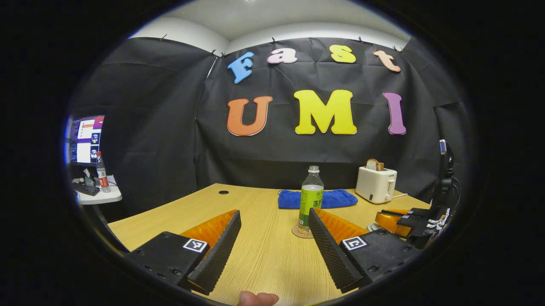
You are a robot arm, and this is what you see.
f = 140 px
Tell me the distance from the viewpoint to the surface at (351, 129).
62.3 cm
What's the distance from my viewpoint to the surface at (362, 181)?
53.5 cm
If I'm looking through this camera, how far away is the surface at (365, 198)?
47.9 cm
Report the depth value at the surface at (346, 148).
62.8 cm
